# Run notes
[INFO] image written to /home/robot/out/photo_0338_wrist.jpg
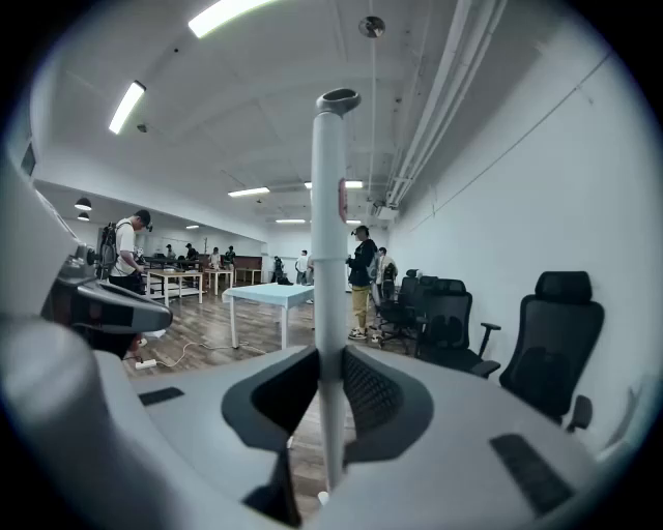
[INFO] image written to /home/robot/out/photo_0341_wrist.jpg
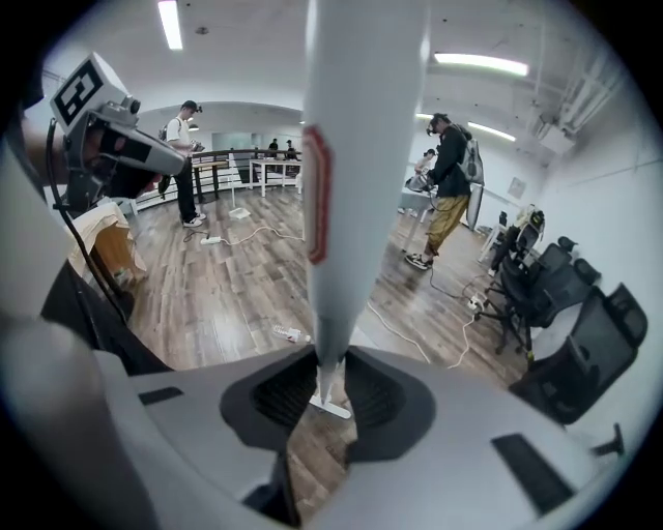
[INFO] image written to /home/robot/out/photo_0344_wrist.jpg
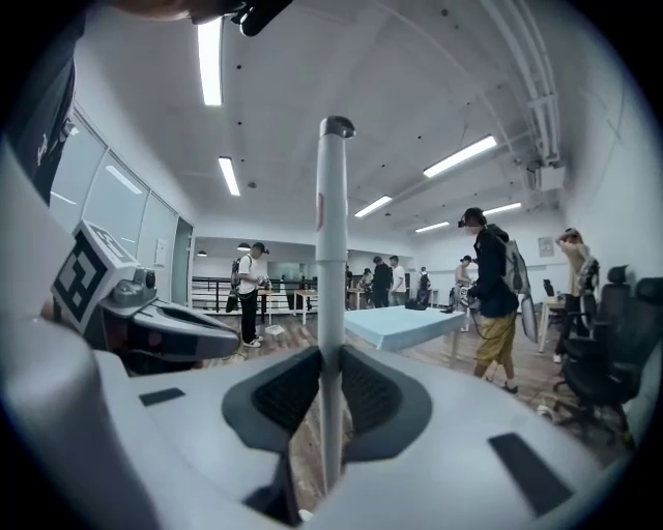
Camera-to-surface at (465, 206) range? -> About 3.71 m
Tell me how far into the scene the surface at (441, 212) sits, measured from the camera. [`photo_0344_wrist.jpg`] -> About 4.43 m
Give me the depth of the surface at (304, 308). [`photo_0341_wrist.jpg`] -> About 1.03 m
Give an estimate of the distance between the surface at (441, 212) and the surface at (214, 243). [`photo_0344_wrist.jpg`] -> About 8.19 m
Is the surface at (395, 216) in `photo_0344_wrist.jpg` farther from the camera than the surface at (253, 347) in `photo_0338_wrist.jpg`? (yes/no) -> Yes
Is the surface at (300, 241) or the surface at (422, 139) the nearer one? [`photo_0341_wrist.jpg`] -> The surface at (300, 241)
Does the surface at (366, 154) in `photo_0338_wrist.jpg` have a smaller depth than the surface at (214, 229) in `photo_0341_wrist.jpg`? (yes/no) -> No
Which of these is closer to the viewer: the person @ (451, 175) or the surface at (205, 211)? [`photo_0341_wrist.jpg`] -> The person @ (451, 175)
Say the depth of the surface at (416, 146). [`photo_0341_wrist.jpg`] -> About 4.30 m
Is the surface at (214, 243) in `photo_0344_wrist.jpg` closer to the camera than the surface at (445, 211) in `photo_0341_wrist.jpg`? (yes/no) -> No
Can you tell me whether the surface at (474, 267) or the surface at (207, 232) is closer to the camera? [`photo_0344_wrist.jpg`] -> The surface at (207, 232)
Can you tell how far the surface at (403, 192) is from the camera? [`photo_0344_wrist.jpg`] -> About 3.71 m
